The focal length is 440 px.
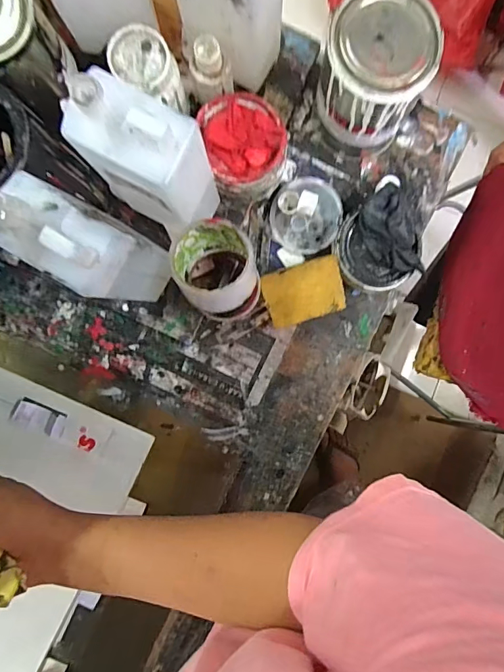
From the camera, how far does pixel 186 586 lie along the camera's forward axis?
34.1 cm

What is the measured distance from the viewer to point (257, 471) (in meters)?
0.56

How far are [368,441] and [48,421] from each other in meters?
1.03

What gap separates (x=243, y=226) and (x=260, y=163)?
8.4 cm

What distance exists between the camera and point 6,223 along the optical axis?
13.43 inches

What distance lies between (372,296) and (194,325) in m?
0.23

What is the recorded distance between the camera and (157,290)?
53.4 cm

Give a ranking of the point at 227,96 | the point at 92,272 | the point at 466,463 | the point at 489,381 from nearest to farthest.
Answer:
the point at 92,272 → the point at 227,96 → the point at 489,381 → the point at 466,463

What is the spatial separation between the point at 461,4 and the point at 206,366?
1.31 meters

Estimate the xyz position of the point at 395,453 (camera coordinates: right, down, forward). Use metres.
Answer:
(0.455, 0.374, 1.329)

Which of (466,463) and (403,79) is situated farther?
(466,463)

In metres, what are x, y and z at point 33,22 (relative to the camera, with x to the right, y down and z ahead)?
(-0.193, -0.279, 0.425)

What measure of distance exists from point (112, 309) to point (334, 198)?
307mm

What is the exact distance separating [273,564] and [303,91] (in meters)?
0.54

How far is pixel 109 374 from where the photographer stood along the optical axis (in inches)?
22.28

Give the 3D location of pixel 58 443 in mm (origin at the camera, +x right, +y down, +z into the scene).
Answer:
(-241, 137, 565)

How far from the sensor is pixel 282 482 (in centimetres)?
55.7

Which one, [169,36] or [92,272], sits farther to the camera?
[169,36]

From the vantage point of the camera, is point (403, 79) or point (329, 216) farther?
point (329, 216)

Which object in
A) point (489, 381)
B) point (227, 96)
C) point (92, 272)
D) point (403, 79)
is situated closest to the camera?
point (92, 272)

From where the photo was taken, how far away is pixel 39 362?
0.57 meters

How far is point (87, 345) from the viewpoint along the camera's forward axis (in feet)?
1.86

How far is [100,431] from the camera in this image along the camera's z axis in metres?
0.57
